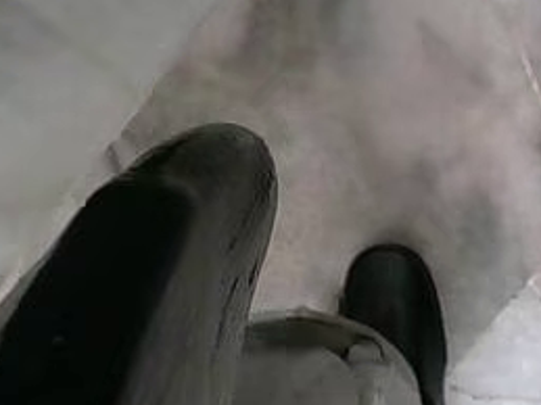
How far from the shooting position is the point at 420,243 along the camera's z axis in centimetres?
62.8

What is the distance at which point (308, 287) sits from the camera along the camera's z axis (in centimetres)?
65.0

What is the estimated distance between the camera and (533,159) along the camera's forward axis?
604 mm

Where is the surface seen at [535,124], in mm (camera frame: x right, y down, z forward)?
(197, -58, 603)

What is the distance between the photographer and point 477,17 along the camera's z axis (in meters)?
0.609

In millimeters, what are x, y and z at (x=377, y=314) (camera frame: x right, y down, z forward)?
(75, 77, 588)

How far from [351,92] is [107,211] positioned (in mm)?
569

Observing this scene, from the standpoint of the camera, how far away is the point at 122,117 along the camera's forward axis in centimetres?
67.6

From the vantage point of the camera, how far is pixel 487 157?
0.612 m

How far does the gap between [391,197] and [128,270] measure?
57.2cm

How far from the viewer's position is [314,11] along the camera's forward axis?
0.637 meters

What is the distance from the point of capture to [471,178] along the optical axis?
616mm

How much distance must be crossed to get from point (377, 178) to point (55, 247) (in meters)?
0.567

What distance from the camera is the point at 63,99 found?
686mm

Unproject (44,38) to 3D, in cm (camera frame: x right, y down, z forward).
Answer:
(-17.0, -12.8, 68.7)

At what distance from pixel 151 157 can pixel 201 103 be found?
1.888 feet
